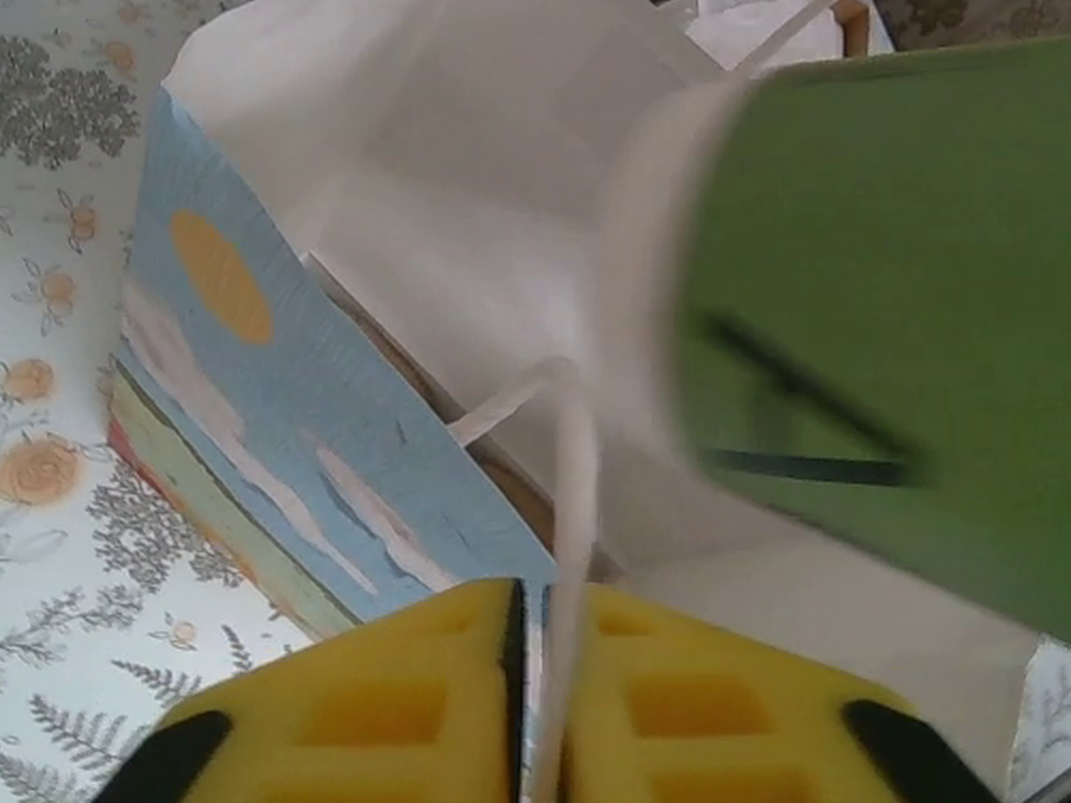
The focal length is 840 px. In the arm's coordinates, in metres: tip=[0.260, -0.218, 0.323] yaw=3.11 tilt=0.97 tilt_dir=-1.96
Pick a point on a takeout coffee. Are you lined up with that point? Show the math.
Takeout coffee: pixel (943, 268)
Where the gripper would land if lowered vertically: (196, 675)
Offset right in the picture ≈ 0.026 m
Offset up in the picture ≈ 0.032 m
Picture right, in the arm's axes = (cos(yaw), sin(yaw)) = (cos(3.11), sin(3.11)) = (-1.000, 0.032)
Picture up, in the arm's axes = (-sin(yaw), cos(yaw)) = (-0.032, -1.000)
Move = offset right × picture right + offset up × picture up = 0.026 × (-1.000, 0.032) + 0.032 × (-0.032, -1.000) = (-0.027, -0.031) m
Goal = tip + move = (0.260, -0.218) + (-0.027, -0.031) = (0.233, -0.249) m
Distance to move = √((-0.027)² + (-0.031)²) = 0.041 m
Lined up (within 0.02 m)? 0.041 ≥ 0.02, so no
